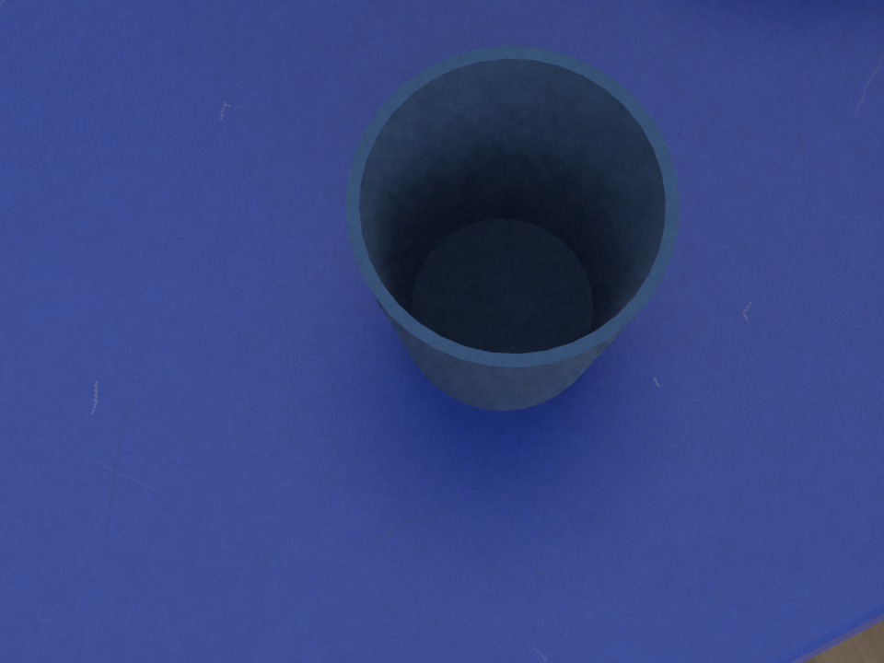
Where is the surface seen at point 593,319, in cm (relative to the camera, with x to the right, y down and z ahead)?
(3.7, -0.3, 75.3)

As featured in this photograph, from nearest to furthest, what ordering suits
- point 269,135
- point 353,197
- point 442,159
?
point 353,197
point 442,159
point 269,135

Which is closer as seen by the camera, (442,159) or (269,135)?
(442,159)

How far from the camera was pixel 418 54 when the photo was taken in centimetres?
77.5

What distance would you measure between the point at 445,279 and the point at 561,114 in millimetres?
76

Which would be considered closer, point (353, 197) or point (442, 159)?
point (353, 197)

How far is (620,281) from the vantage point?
718 millimetres

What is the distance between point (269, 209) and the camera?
0.77 metres

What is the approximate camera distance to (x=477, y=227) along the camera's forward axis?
0.76 metres

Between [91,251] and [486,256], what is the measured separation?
0.323 feet

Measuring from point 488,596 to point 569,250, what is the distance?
0.290ft

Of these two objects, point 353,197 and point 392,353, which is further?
point 392,353

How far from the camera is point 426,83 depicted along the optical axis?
67.2 cm

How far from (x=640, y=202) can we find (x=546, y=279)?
0.07 m

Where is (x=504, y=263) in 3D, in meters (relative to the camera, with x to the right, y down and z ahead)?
(0.015, -0.017, 0.758)

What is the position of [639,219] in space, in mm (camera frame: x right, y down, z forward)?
(45, -25, 694)

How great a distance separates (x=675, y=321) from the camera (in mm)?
759

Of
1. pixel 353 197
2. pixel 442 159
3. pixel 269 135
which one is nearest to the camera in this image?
pixel 353 197

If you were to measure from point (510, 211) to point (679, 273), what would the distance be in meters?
0.04

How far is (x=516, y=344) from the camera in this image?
753 mm

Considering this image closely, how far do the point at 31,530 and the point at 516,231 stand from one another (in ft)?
0.46

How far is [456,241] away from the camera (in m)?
0.76

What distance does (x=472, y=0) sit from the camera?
778 millimetres
